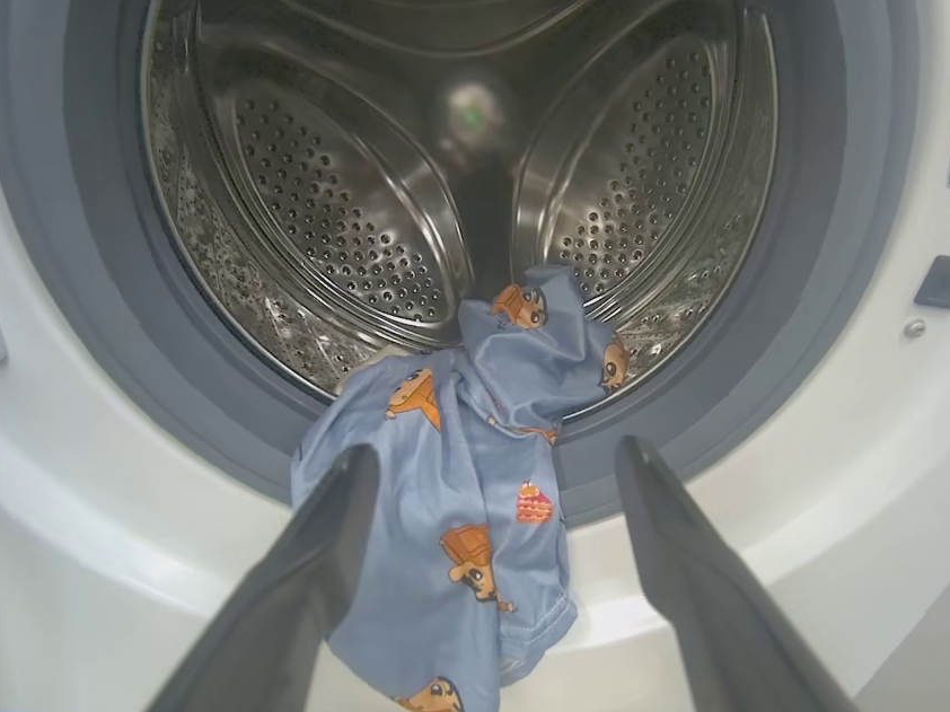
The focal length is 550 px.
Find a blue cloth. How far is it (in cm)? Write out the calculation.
Position in the image: (459, 615)
Edges: (351, 668), (581, 303)
Size in the image = sqrt((581 - 351)**2 + (668 - 303)**2) = 431 px
Actual size ~ 25.1 cm
Depth = focal length * actual size / size in the image = 550 * 25.1 / 431 = 32.0 cm
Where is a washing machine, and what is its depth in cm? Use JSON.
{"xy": [103, 184], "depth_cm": 20.4}
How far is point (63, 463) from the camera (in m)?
0.251
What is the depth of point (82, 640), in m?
0.293
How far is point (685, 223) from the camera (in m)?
0.589
